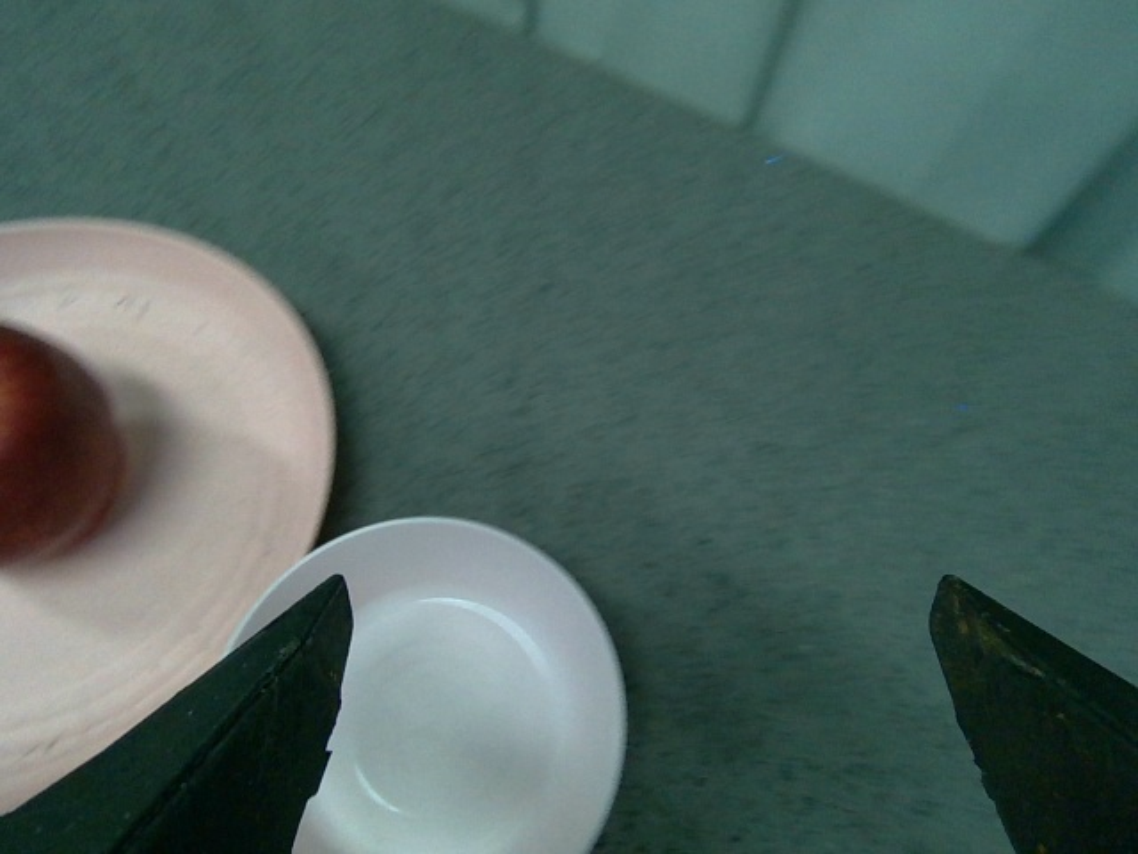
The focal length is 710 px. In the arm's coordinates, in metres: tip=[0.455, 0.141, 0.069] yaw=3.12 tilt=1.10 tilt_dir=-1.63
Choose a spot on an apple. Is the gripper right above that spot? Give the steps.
Apple: pixel (61, 443)
Where the gripper would land: (559, 759)
Error right in the picture ≈ -0.164 m
Error up in the picture ≈ 0.082 m
Picture right, in the arm's axes = (cos(yaw), sin(yaw)) = (cos(3.12), sin(3.12)) = (-1.000, 0.022)
Picture up, in the arm's axes = (-sin(yaw), cos(yaw)) = (-0.022, -1.000)
Move = error right · picture right + error up · picture up = -0.164 · (-1.000, 0.022) + 0.082 · (-0.022, -1.000) = (0.162, -0.086) m
New position = tip + move = (0.455, 0.141) + (0.162, -0.086) = (0.617, 0.055) m
Length of the move = √(0.162² + (-0.086)²) = 0.183 m
Lined up (within 0.02 m)? 0.183 ≥ 0.02, so no
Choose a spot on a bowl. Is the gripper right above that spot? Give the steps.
Bowl: pixel (475, 742)
Where the gripper would land: (559, 759)
Error right in the picture ≈ -0.027 m
Error up in the picture ≈ 0.006 m
Picture right, in the arm's axes = (cos(yaw), sin(yaw)) = (cos(3.12), sin(3.12)) = (-1.000, 0.022)
Picture up, in the arm's axes = (-sin(yaw), cos(yaw)) = (-0.022, -1.000)
Move = error right · picture right + error up · picture up = -0.027 · (-1.000, 0.022) + 0.006 · (-0.022, -1.000) = (0.027, -0.007) m
New position = tip + move = (0.455, 0.141) + (0.027, -0.007) = (0.482, 0.134) m
Length of the move = √(0.027² + (-0.007)²) = 0.028 m
Lined up (within 0.02 m)? 0.028 ≥ 0.02, so no
